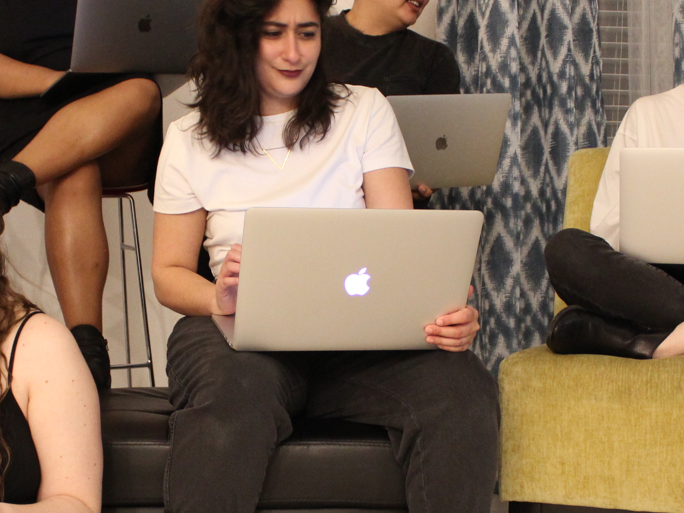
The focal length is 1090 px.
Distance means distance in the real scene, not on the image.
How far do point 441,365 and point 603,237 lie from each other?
0.70m

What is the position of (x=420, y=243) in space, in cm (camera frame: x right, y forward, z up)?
(11, 150, 2)

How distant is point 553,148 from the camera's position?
10.6 ft

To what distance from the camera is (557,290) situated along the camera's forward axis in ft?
6.81

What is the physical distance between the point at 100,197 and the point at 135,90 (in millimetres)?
269

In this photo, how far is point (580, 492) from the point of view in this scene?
175 cm

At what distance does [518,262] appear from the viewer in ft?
10.5

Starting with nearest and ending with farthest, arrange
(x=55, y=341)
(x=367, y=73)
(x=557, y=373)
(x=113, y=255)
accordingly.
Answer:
1. (x=55, y=341)
2. (x=557, y=373)
3. (x=367, y=73)
4. (x=113, y=255)

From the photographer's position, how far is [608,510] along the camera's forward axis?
175 centimetres

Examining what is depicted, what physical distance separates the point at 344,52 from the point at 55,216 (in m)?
0.82

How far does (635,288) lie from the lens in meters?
1.91

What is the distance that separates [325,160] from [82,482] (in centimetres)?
75

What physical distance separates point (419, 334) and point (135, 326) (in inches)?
73.2

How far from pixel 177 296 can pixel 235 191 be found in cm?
20

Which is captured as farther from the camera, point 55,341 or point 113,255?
point 113,255

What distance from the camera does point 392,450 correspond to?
165cm

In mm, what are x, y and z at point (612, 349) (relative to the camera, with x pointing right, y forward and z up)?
(457, 1874, -158)

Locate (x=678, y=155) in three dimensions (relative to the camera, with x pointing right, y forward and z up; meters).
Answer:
(0.56, 1.88, 0.17)

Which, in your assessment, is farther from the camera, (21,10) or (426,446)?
(21,10)

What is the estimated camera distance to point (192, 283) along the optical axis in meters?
1.79

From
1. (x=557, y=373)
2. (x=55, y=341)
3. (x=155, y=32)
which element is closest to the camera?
(x=55, y=341)

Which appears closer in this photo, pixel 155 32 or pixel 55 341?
pixel 55 341

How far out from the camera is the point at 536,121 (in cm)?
324
